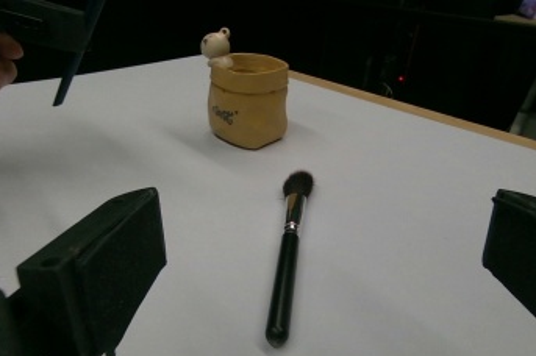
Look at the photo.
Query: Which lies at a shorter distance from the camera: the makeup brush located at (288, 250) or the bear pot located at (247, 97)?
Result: the makeup brush
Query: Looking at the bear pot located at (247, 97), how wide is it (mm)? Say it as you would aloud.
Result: seventy-six millimetres
